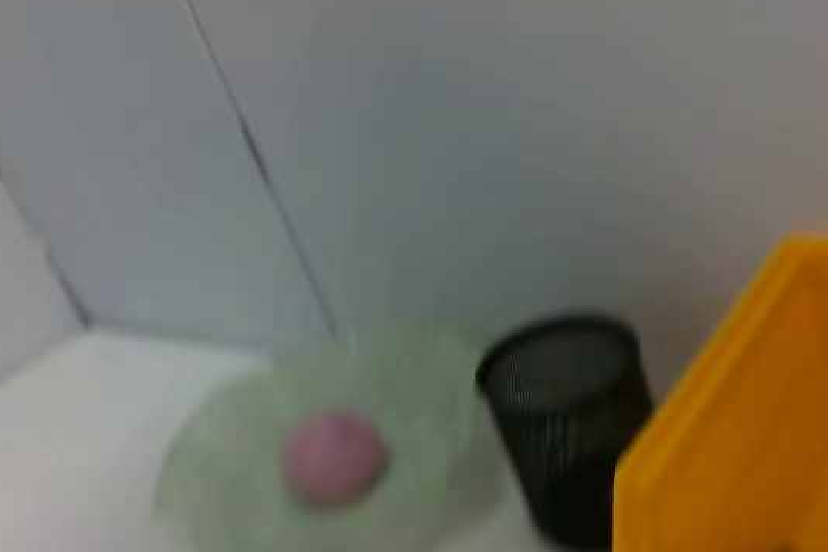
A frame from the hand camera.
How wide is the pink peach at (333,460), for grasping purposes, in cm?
about 6.2cm

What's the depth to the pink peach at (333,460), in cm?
about 56.5cm

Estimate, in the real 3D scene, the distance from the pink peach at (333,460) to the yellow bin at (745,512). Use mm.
about 245mm

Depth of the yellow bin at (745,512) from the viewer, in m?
about 0.425m

